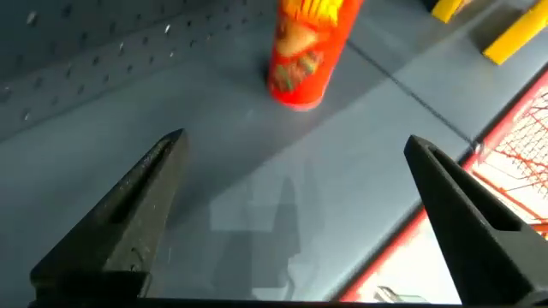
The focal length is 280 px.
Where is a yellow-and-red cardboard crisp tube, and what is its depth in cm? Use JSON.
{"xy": [314, 20], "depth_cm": 21.8}
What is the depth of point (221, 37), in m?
0.328
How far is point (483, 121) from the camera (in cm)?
32.3
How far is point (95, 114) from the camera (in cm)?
26.7
